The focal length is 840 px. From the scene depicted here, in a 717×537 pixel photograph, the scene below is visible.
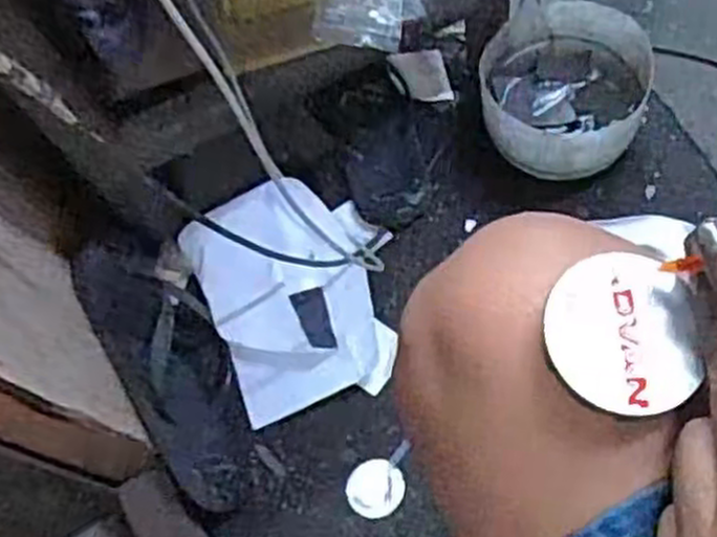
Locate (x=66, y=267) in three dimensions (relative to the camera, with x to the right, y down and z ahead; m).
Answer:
(-0.220, 0.001, 0.724)

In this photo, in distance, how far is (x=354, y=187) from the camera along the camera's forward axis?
808 mm

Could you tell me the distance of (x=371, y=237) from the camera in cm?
79.4

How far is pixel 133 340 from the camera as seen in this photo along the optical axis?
72.8 cm

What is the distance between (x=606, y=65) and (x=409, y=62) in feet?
0.639

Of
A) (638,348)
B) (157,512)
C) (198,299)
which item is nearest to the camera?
(638,348)

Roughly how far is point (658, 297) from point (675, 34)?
670mm

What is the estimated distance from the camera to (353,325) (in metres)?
0.760

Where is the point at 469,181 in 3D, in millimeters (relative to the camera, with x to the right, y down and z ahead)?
(109, -83, 809)

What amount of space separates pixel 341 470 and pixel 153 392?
165 millimetres

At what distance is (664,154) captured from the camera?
0.790 metres

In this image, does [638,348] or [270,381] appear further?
[270,381]

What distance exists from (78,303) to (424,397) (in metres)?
0.443

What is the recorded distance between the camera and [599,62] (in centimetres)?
80.6

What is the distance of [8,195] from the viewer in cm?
70.1

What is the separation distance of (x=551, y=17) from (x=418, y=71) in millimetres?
145

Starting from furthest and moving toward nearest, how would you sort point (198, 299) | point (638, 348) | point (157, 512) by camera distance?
point (198, 299) → point (157, 512) → point (638, 348)

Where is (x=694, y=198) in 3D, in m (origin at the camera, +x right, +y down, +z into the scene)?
(0.322, -0.068, 0.764)

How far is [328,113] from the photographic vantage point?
2.710ft

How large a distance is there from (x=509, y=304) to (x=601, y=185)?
20.83 inches

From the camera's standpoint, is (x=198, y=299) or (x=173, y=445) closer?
(x=173, y=445)

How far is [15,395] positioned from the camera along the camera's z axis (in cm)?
53.0
